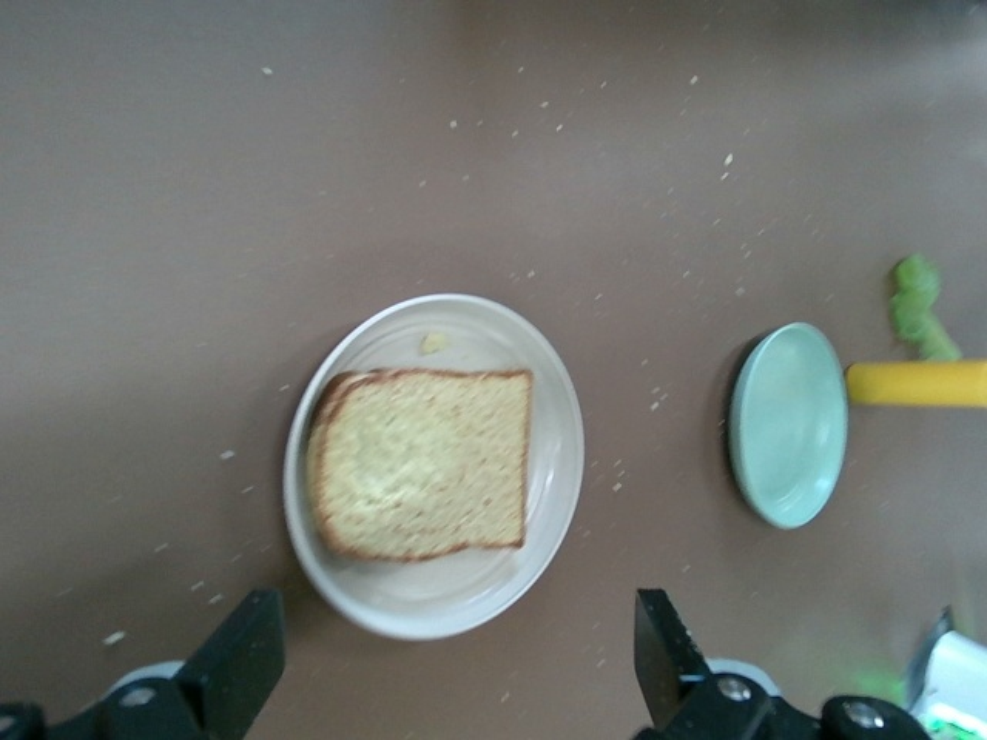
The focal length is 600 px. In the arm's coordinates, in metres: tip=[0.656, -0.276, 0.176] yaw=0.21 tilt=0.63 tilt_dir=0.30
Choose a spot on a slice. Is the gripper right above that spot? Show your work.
Slice: at (417, 450)
Spot straight below the gripper: (287, 496)
Error right in the image ≈ 0.076 m
Error up in the image ≈ 0.015 m
Image right, in the arm's axes = (cos(yaw), sin(yaw)) = (cos(0.21), sin(0.21)) = (0.978, 0.208)
Image up, in the arm's axes = (-sin(yaw), cos(yaw)) = (-0.208, 0.978)
Move = error right × image right + error up × image up = 0.076 × (0.978, 0.208) + 0.015 × (-0.208, 0.978) = (0.071, 0.030) m
Target = tip + move = (0.656, -0.276) + (0.071, 0.030) = (0.727, -0.246) m
Length of the move = √(0.071² + 0.030²) = 0.077 m
Lined up (within 0.02 m)? 0.077 ≥ 0.02, so no
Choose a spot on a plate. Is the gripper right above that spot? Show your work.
Plate: at (434, 600)
Spot straight below the gripper: (287, 496)
Error right in the image ≈ 0.088 m
Error up in the image ≈ -0.079 m
Image right, in the arm's axes = (cos(yaw), sin(yaw)) = (cos(0.21), sin(0.21)) = (0.978, 0.208)
Image up, in the arm's axes = (-sin(yaw), cos(yaw)) = (-0.208, 0.978)
Move = error right × image right + error up × image up = 0.088 × (0.978, 0.208) + (-0.079) × (-0.208, 0.978) = (0.102, -0.059) m
Target = tip + move = (0.656, -0.276) + (0.102, -0.059) = (0.758, -0.335) m
Length of the move = √(0.102² + (-0.059)²) = 0.118 m
Lined up (within 0.02 m)? 0.118 ≥ 0.02, so no
